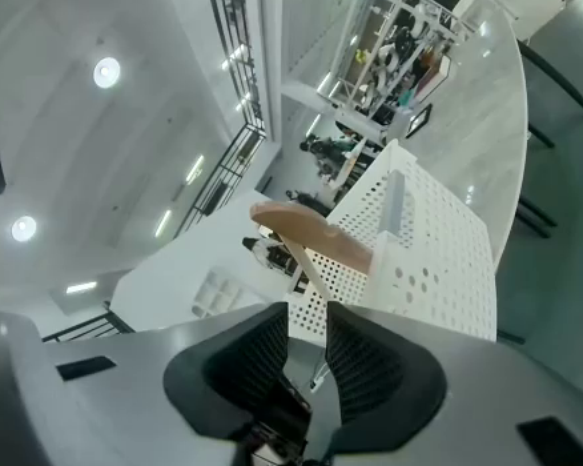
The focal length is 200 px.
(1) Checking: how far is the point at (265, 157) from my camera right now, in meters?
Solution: About 5.20 metres.
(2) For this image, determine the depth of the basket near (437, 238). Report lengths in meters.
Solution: Approximately 0.18 metres.
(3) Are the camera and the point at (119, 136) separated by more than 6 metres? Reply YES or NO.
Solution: NO
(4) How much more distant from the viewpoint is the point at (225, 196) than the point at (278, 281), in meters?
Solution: About 1.80 metres.
